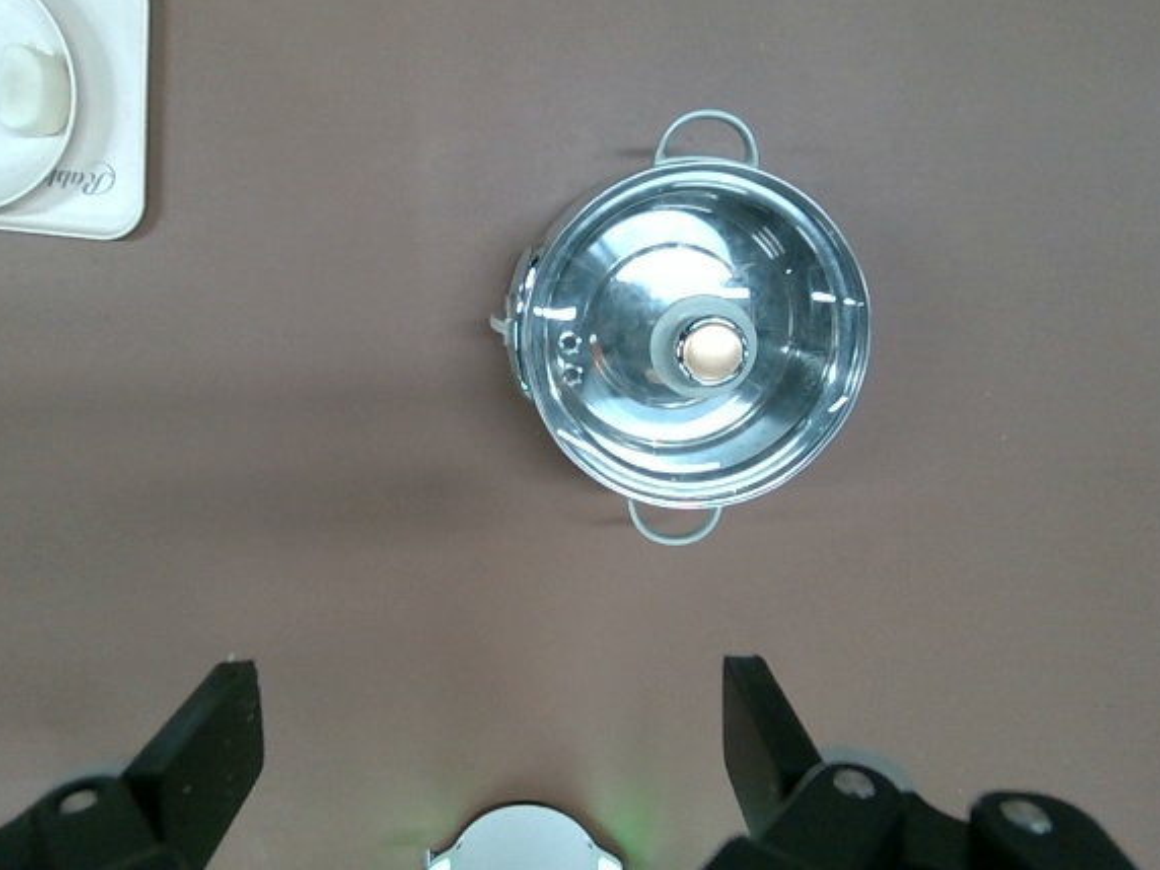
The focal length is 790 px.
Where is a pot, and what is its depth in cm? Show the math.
Position in the image: (682, 323)
Edges: (559, 445), (829, 219)
Size in pixels = sqrt((829 - 559)**2 + (445 - 219)**2) = 352 px
Real size ~ 24.6 cm
Depth = focal length * real size / size in pixels = 790 * 24.6 / 352 = 55.2 cm
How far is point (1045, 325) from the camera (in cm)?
68.0
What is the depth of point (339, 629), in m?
0.717
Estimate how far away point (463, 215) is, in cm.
65.6
